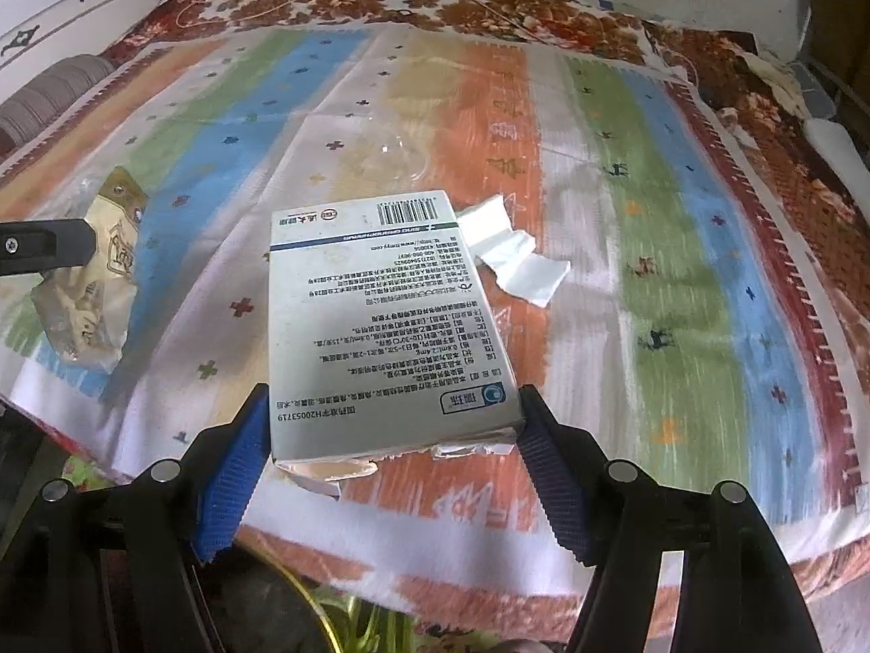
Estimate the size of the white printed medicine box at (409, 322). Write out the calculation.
Physical span ≈ 6.8 cm
Opposite edges: (269, 338), (491, 314)
Apparent span = √((491 − 269)² + (338 − 314)²) = 223 px
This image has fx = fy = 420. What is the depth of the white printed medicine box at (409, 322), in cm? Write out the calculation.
Depth = focal length × physical span ÷ apparent span = 420 × 6.8 ÷ 223 = 12.8 cm
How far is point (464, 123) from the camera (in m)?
0.475
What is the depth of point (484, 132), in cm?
46.1
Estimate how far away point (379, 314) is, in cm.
12.4
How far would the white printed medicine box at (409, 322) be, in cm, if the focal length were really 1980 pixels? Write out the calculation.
Depth = focal length × physical span ÷ apparent span = 1980 × 6.8 ÷ 223 = 60.4 cm
